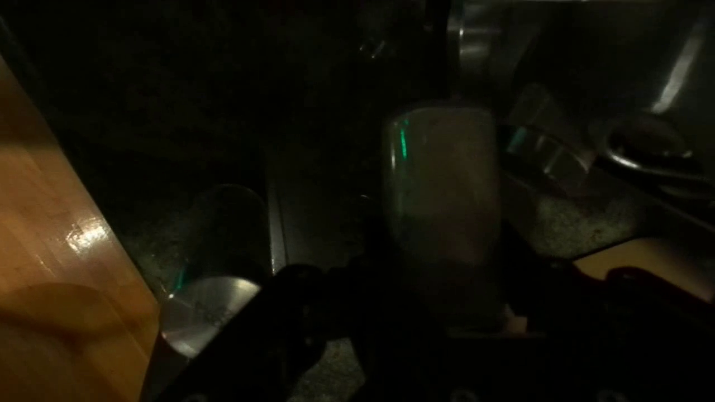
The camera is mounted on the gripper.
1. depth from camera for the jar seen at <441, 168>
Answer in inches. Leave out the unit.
5.4
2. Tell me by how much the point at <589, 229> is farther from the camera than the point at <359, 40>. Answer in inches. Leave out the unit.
4.1
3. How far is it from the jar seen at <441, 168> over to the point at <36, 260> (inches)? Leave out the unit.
53.8
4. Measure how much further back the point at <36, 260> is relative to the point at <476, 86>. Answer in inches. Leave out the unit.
36.1
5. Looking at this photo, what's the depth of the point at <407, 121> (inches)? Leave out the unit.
5.6
